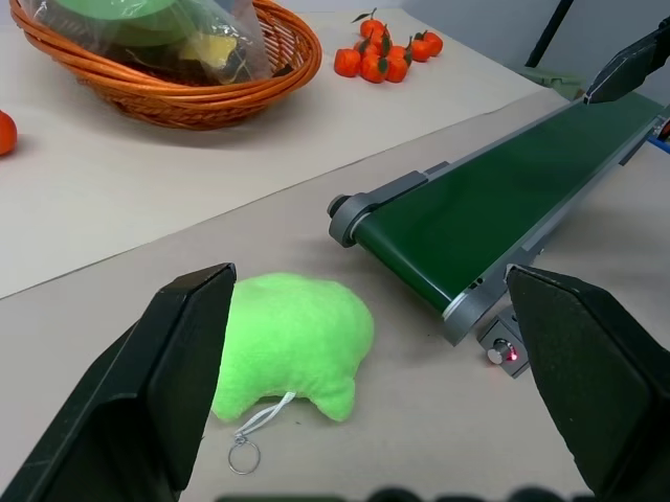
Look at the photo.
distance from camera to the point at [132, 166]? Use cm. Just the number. 34.9
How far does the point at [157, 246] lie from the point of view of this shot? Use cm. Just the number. 29.6
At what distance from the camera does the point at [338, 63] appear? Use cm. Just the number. 57.6
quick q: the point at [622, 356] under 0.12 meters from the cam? Yes.
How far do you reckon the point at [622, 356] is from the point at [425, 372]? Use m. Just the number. 0.214
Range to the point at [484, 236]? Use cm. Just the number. 28.4
